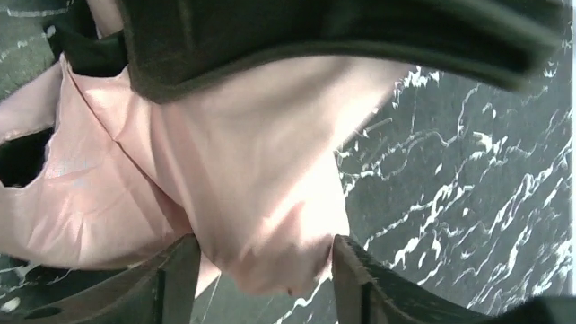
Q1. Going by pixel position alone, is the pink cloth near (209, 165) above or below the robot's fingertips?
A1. above

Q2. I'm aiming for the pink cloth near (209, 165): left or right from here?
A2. left

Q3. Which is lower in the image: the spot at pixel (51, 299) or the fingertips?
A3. the spot at pixel (51, 299)

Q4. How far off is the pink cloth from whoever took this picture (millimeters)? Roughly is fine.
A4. 130

